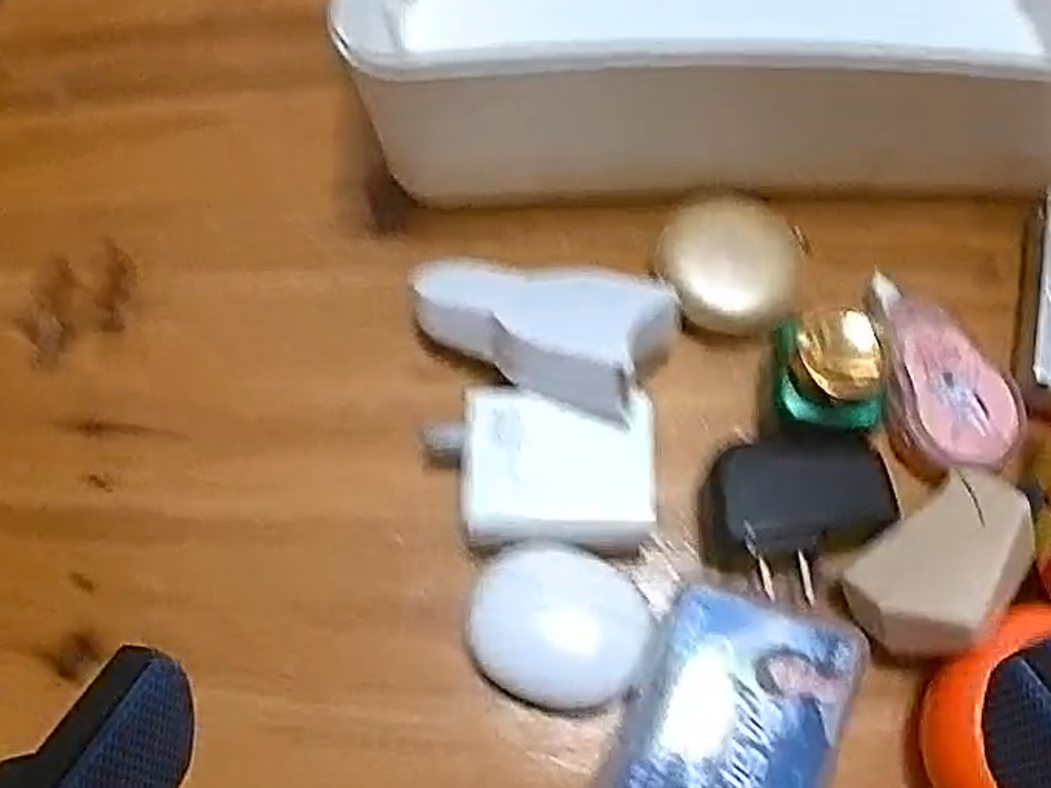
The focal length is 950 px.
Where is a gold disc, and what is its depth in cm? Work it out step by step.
Pixel: (731, 280)
Edges: (655, 257), (799, 272)
Apparent size = √((799 − 655)² + (272 − 257)²) = 145 px
Physical size ≈ 5.0 cm
Depth = focal length × physical size ÷ apparent size = 950 × 5.0 ÷ 145 = 32.8 cm
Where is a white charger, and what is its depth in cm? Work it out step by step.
Pixel: (562, 464)
Edges: (460, 467), (652, 472)
Apparent size = √((652 − 460)² + (472 − 467)²) = 192 px
Physical size ≈ 5.6 cm
Depth = focal length × physical size ÷ apparent size = 950 × 5.6 ÷ 192 = 27.7 cm
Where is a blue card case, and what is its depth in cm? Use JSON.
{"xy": [725, 768], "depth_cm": 23.3}
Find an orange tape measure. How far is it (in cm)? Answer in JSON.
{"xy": [959, 710], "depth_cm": 24.2}
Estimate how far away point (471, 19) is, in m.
0.379
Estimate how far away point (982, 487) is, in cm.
27.2
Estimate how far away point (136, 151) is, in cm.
35.1
